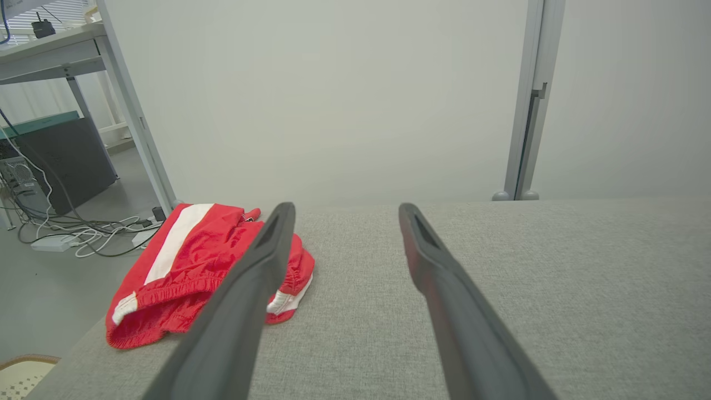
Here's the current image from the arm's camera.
measured depth of the surface at [570, 268] (centimetres) ... 27.0
the surface at [630, 277] range from camera (centimetres) ... 24.8
the surface at [441, 59] distance from viewpoint (centimetres) ... 58.7
farther item, the surface at [178, 108] vs the surface at [642, 61] ... surface at [178, 108]
